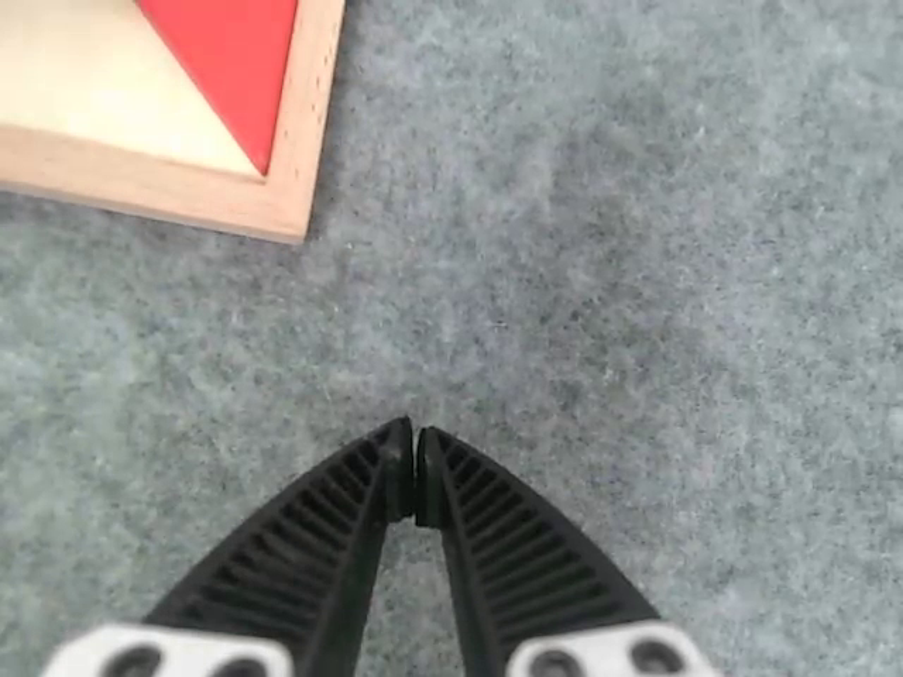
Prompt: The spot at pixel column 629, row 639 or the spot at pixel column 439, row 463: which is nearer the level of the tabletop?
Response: spot at pixel column 439, row 463

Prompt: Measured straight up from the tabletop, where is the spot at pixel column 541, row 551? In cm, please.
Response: 5.1

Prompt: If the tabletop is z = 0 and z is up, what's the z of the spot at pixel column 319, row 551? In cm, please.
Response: 4.3

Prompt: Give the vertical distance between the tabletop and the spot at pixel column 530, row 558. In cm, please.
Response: 5.1

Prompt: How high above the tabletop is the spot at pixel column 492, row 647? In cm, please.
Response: 6.5

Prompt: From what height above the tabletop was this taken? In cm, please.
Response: 13.9

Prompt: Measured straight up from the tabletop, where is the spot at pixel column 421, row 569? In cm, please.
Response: 0.0

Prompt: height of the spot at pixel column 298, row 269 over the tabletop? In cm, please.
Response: 0.0

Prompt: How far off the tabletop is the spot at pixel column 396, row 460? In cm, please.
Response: 2.5

